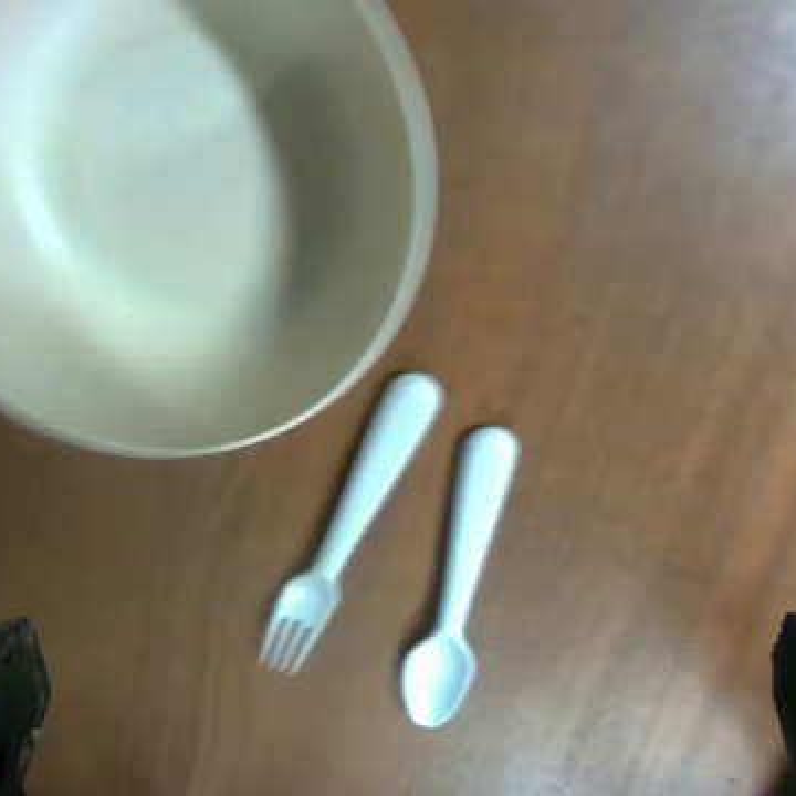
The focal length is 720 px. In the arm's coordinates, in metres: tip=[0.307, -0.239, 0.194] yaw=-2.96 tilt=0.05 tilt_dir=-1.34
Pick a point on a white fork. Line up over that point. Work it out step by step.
White fork: at (410, 401)
Going straight down, the gripper lands at: (395, 320)
Offset right in the picture ≈ 0.005 m
Offset up in the picture ≈ -0.043 m
Picture right, in the arm's axes = (cos(yaw), sin(yaw)) = (cos(-2.96), sin(-2.96)) = (-0.984, -0.181)
Picture up, in the arm's axes = (-sin(yaw), cos(yaw)) = (0.181, -0.984)
Move = offset right · picture right + offset up · picture up = 0.005 · (-0.984, -0.181) + (-0.043) · (0.181, -0.984) = (-0.013, 0.041) m
New position = tip + move = (0.307, -0.239) + (-0.013, 0.041) = (0.294, -0.198) m
Length of the move = √((-0.013)² + 0.041²) = 0.043 m
Lined up before moving (within 0.02 m)? 0.043 ≥ 0.02, so no
